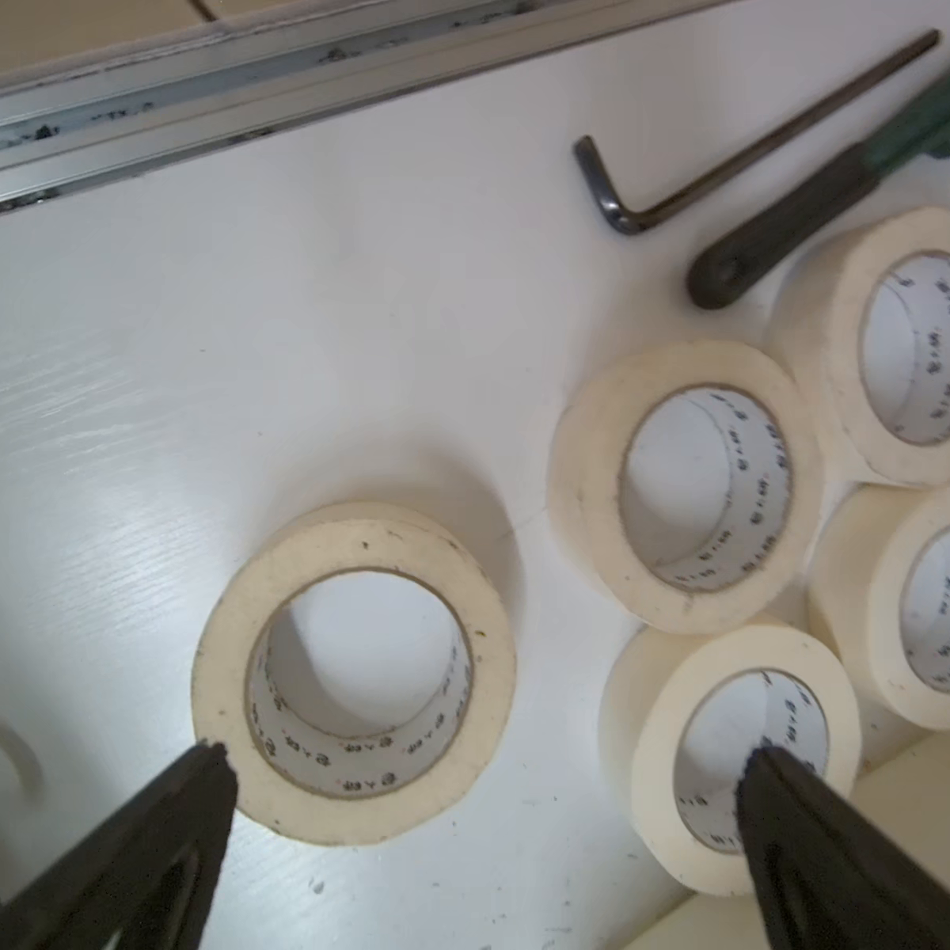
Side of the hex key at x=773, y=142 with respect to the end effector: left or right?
I'm going with right.
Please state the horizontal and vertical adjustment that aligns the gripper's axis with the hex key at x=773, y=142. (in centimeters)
Go 13.4 centimeters right and 10.5 centimeters up.
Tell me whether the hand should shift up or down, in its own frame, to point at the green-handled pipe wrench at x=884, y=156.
You'd move up.
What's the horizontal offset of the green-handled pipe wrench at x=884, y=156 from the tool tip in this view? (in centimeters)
19.0 centimeters right, more or less.
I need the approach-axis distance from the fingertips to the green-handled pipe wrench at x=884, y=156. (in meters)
Roughly 0.228 meters ahead of the tips.
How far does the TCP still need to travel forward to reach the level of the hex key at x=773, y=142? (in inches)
Looks like 8.9 inches.
